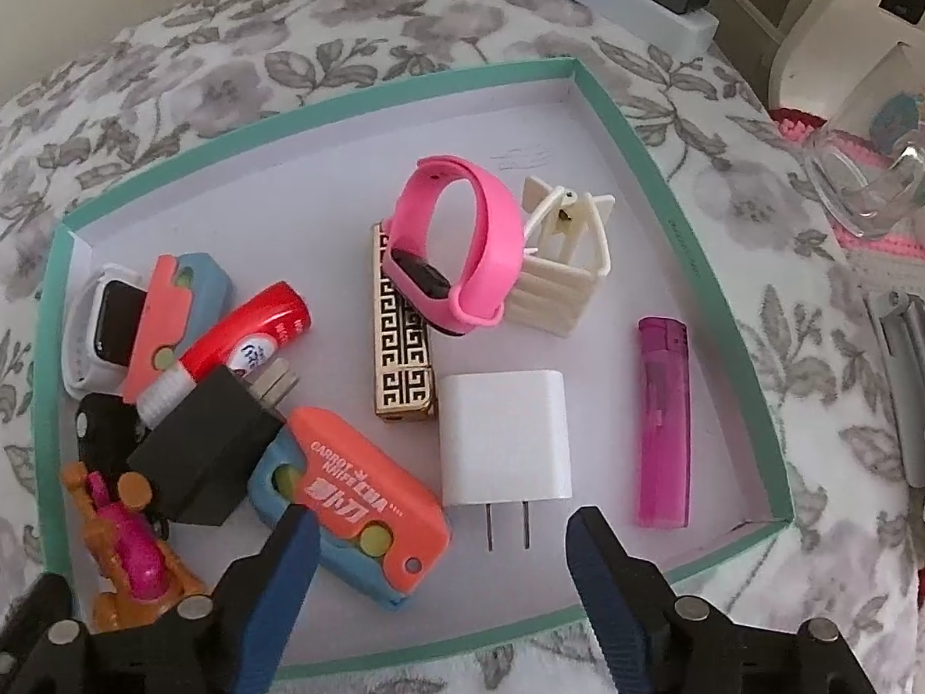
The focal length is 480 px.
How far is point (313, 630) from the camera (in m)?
0.16
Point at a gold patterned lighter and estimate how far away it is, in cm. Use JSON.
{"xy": [401, 334], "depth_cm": 17.6}
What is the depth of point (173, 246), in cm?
21.5
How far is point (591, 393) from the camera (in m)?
0.18
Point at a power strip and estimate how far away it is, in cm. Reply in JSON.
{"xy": [687, 37], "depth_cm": 22.0}
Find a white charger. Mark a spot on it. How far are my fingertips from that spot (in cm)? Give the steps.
Where the fingertips would meet: pixel (442, 518), depth ≈ 12.9 cm
White charger: pixel (501, 422), depth ≈ 15.2 cm
Forward = object depth - fingertip depth = 15.2 - 12.9 = 2.3 cm
Right of the fingertips ≈ 1.9 cm
Down from the fingertips ≈ -2.5 cm
Distance = √(forward² + right² + down²) = √(2.3² + 1.9² + (-2.5)²) = 3.9 cm
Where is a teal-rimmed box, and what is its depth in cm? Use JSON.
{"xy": [718, 320], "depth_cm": 16.4}
